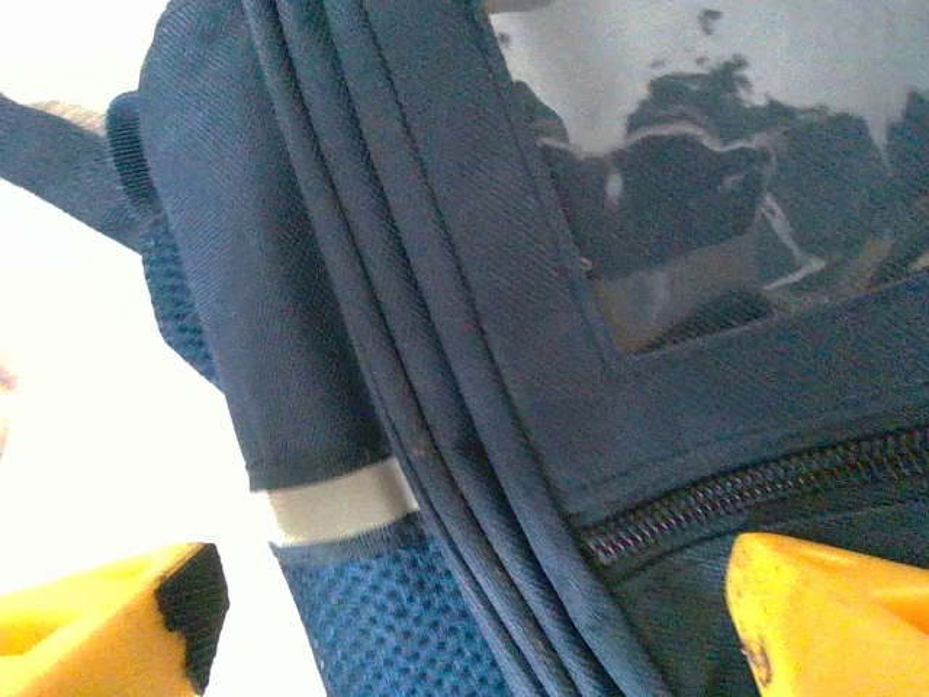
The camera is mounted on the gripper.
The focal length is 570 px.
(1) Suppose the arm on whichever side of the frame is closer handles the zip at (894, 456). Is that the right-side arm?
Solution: yes
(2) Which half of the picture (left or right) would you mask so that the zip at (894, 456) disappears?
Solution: right
